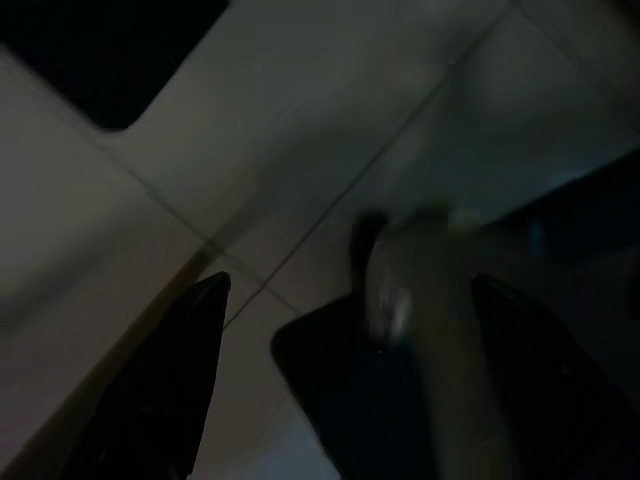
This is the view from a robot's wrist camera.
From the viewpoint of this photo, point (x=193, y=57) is 61.8 cm away.
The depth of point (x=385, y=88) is 61.7 cm.
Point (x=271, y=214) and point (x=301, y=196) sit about 5.6 cm from each other.
